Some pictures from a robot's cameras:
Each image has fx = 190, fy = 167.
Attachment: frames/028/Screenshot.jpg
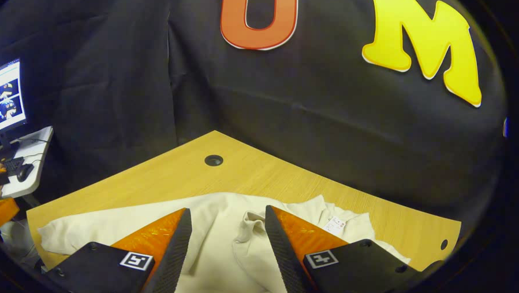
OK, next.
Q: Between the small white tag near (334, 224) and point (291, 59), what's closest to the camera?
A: the small white tag near (334, 224)
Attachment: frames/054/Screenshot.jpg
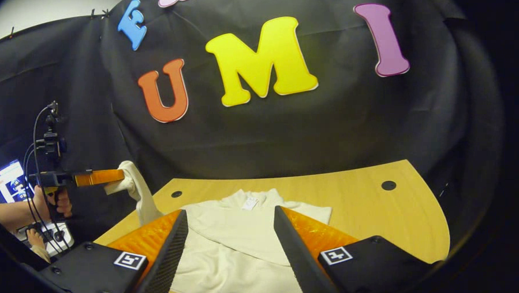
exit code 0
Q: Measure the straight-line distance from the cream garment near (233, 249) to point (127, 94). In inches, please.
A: 39.9 inches
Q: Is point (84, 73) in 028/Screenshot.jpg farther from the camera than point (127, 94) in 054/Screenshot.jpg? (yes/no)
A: no
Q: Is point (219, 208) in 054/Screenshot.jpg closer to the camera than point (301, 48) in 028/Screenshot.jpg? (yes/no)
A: no
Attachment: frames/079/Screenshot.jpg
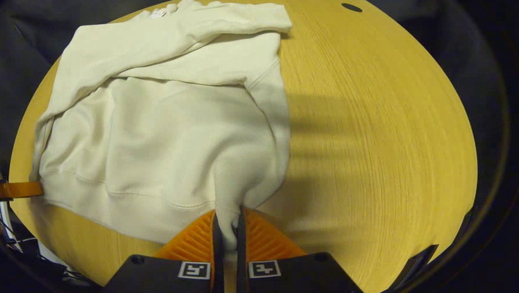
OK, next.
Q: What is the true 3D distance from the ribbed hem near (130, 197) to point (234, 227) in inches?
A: 3.8 inches
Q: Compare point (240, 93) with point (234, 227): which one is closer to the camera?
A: point (234, 227)
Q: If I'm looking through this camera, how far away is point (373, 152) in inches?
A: 6.3 inches
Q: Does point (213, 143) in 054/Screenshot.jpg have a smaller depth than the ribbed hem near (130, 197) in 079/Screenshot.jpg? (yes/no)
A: no
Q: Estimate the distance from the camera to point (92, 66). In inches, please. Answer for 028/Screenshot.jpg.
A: 18.5 inches
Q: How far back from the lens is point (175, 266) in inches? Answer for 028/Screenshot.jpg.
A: 3.2 inches
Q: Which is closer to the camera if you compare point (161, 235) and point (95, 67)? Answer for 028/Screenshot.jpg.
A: point (161, 235)
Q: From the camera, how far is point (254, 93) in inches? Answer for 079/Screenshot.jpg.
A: 6.8 inches
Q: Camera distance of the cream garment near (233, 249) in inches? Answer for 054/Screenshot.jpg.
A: 16.3 inches
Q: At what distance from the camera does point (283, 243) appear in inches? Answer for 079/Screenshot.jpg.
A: 3.8 inches
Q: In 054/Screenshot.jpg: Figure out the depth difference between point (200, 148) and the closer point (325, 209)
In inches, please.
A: 12.8 inches
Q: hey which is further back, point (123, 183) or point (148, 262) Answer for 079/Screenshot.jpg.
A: point (123, 183)
